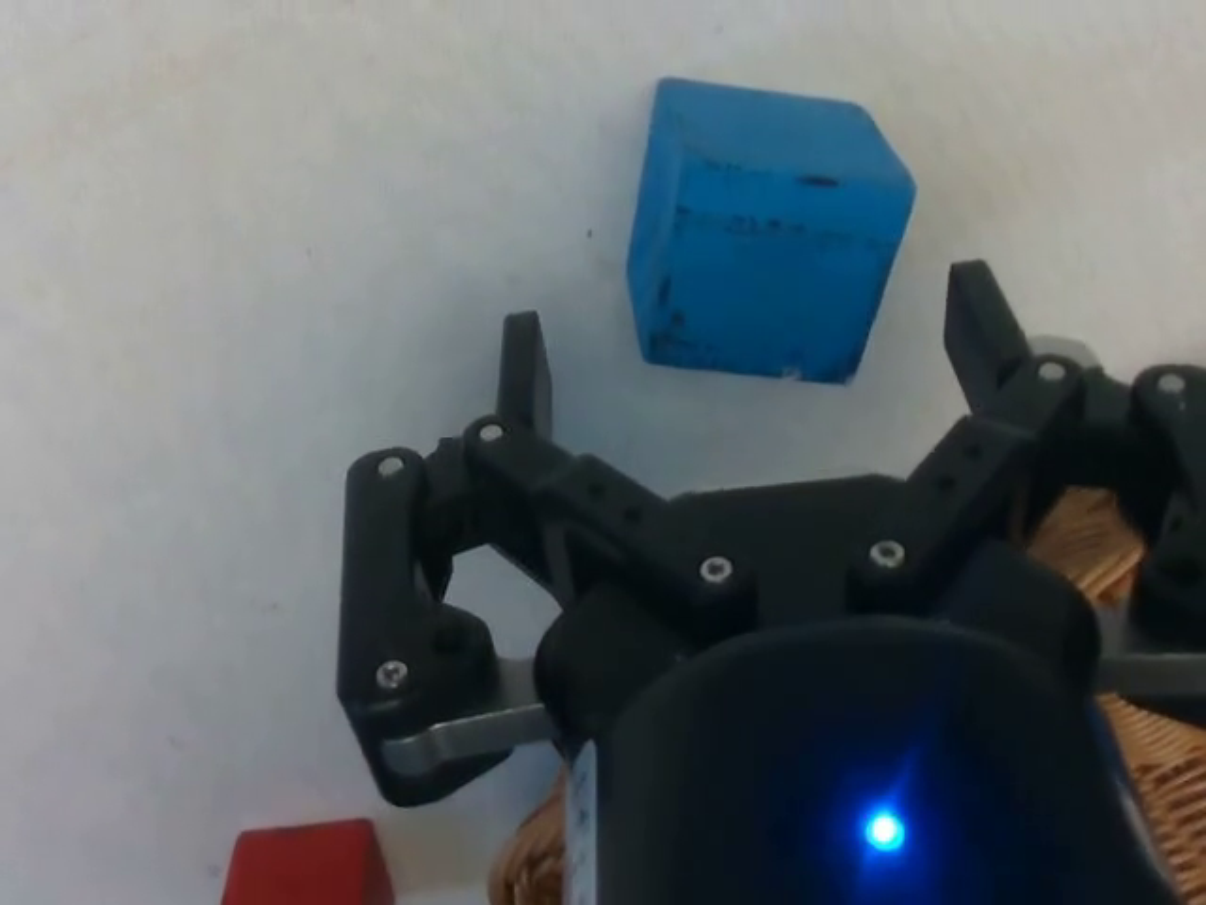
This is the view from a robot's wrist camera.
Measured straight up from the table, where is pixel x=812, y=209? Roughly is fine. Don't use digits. five centimetres
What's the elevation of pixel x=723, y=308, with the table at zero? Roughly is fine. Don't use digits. five centimetres
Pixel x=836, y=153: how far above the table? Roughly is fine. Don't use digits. four centimetres
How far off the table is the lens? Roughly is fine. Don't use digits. twenty-seven centimetres
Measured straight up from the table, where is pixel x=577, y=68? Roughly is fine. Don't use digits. zero centimetres
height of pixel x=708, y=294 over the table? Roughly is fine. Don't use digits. five centimetres
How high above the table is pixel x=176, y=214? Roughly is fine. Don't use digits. zero centimetres
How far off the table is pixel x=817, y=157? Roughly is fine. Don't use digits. four centimetres
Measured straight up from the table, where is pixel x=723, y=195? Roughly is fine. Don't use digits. five centimetres
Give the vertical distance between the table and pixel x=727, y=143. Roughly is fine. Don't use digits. four centimetres
